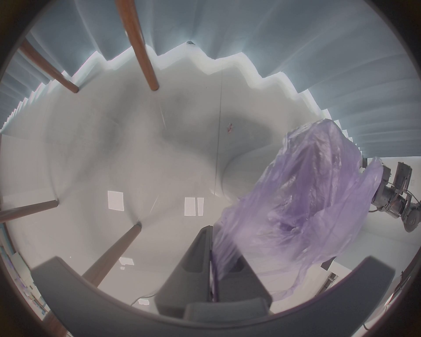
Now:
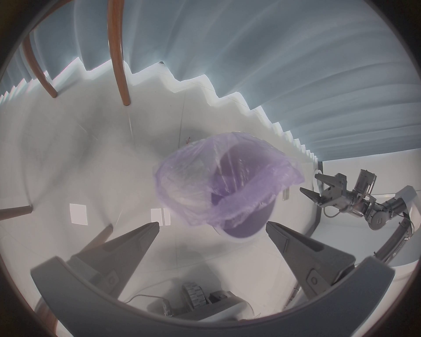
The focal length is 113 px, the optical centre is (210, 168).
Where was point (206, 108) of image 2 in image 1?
[248, 90]
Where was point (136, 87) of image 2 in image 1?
[164, 71]
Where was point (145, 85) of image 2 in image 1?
[174, 67]
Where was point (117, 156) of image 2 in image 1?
[147, 147]
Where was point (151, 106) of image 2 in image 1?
[183, 89]
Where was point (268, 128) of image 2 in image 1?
[317, 115]
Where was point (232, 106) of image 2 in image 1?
[276, 89]
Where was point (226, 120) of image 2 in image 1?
[271, 104]
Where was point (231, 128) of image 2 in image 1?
[278, 114]
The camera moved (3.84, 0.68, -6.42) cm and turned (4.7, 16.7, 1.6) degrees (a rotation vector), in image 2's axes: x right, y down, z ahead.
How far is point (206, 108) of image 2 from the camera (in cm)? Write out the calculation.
Same point in image 1: (248, 90)
Lens distortion: too large to triangulate
Depth ≈ 47.2 cm
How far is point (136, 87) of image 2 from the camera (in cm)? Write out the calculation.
Same point in image 1: (164, 71)
Lens distortion: too large to triangulate
Depth ≈ 32.2 cm
